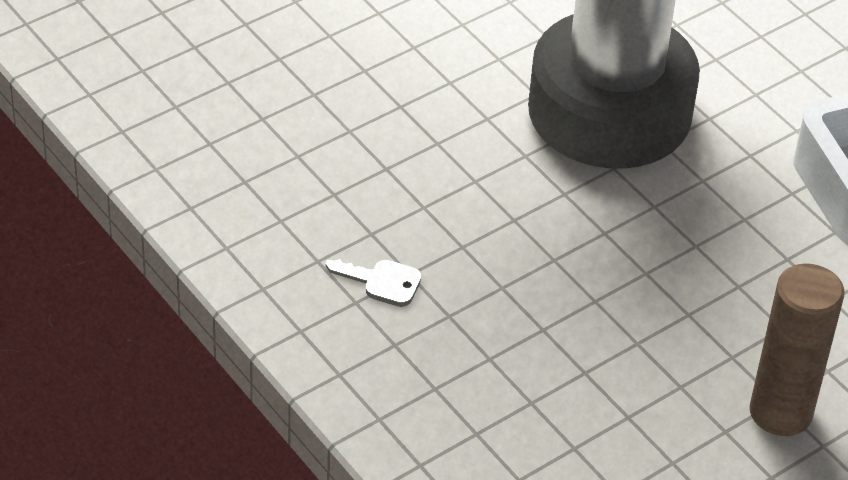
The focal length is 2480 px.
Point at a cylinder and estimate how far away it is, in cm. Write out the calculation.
Position in the image: (796, 348)
Endpoints: (764, 342), (827, 357)
Apparent span = √((827 - 764)² + (357 - 342)²) = 65 px
True span ≈ 2.5 cm
Depth = focal length · true span / apparent span = 2480 · 2.5 / 65 = 95.4 cm
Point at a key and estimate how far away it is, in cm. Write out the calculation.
Position in the image: (382, 280)
Endpoints: (326, 262), (416, 290)
Apparent span = √((416 - 326)² + (290 - 262)²) = 94 px
True span ≈ 4.0 cm
Depth = focal length · true span / apparent span = 2480 · 4.0 / 94 = 105.5 cm
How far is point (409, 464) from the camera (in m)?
0.96
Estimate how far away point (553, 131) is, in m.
1.07
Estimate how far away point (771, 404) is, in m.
0.97
